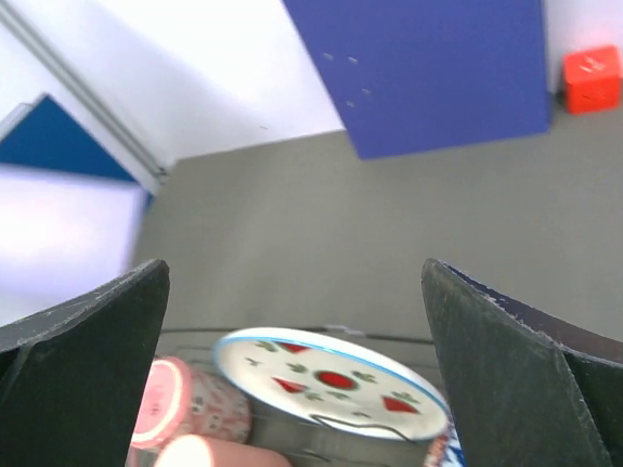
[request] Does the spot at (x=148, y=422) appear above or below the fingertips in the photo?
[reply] Below
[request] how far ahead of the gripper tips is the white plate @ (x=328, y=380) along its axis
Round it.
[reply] ~0.04 m
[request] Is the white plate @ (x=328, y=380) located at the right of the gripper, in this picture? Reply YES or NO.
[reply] YES
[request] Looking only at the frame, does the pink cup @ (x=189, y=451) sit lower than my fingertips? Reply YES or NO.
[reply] YES
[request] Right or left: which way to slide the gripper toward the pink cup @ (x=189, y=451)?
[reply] Left
